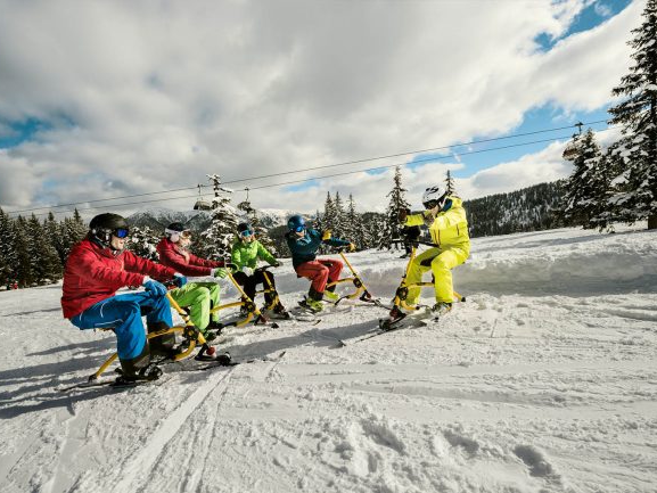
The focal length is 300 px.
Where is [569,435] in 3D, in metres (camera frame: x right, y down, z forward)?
(1.78, 1.40, 2.27)

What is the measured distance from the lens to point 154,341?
4701 mm

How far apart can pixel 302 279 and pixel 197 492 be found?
320 inches

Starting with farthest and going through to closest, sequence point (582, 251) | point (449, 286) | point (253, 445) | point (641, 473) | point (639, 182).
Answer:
point (639, 182) → point (582, 251) → point (449, 286) → point (253, 445) → point (641, 473)

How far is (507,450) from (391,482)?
89cm

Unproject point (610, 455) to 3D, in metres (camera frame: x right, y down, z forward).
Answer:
(1.89, 1.40, 2.07)

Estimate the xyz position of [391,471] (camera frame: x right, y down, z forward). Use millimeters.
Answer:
(434, 1576, 2118)

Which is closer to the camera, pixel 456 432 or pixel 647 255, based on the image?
pixel 456 432

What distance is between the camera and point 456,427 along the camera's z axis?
246 cm

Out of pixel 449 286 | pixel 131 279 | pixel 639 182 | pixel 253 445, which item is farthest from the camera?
pixel 639 182

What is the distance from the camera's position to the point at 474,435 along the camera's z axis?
7.69 ft

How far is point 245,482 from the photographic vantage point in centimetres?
220

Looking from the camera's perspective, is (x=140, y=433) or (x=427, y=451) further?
(x=140, y=433)

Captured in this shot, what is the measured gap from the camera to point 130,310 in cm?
389

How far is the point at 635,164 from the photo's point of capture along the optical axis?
532 inches

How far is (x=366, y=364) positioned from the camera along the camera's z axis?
3.78m

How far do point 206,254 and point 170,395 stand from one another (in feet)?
89.5

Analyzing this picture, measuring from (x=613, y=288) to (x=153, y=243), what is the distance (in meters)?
47.1

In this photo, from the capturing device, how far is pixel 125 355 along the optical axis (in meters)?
3.87

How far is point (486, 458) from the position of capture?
2150mm

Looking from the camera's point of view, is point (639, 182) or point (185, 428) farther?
point (639, 182)

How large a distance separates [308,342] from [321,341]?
226 mm

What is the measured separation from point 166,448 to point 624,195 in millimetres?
18721
